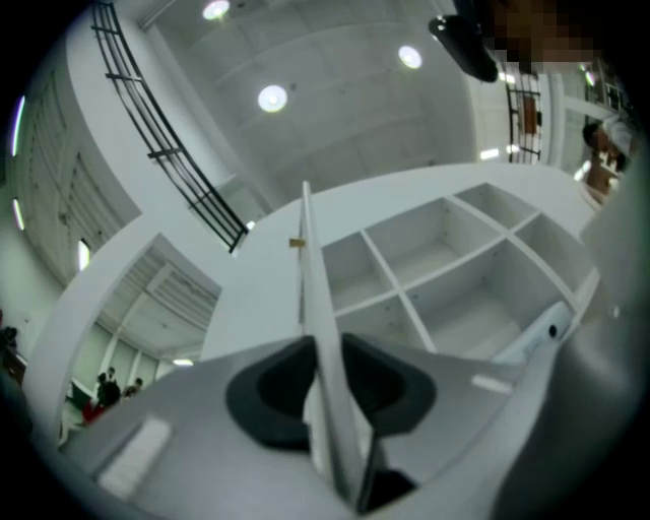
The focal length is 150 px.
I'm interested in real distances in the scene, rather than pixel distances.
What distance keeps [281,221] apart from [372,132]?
3.860 metres

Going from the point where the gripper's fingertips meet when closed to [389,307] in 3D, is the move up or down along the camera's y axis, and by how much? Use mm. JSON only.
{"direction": "down", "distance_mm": 72}

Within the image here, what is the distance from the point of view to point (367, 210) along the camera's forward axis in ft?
3.685

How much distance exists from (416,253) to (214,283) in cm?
164.3

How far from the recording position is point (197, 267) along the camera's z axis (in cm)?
113.7

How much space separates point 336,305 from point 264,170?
4222 mm

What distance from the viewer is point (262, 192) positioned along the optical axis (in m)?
3.263

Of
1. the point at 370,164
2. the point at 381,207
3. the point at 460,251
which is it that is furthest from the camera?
the point at 370,164

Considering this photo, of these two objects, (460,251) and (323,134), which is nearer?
(460,251)

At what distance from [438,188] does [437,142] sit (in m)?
4.980

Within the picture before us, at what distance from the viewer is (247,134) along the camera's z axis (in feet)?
9.539

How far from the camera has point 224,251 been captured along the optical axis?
1503mm

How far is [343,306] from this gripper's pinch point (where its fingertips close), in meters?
0.567

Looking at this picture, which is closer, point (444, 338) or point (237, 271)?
point (444, 338)

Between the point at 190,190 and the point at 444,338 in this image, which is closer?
the point at 444,338

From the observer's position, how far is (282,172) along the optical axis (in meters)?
3.720

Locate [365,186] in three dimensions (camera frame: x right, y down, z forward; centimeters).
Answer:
(41.8, -79.2, 150.4)

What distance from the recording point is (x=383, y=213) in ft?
3.301

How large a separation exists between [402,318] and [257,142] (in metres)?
4.571

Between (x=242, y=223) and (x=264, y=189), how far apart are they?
162.1cm

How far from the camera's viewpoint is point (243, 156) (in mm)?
2803

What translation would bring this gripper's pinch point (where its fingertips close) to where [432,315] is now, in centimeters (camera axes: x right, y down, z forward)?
(37.7, 14.5, 36.2)

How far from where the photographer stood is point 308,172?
384.8 centimetres

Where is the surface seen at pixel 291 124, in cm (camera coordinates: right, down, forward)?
(-82.7, -334.9, 296.5)

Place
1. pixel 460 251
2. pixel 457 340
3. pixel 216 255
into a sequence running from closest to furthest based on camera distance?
pixel 457 340 < pixel 460 251 < pixel 216 255

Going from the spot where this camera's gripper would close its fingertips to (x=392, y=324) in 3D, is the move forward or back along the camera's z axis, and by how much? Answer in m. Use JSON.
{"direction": "forward", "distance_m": 0.365}

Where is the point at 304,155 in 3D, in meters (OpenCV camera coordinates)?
(-0.568, -2.767, 3.544)
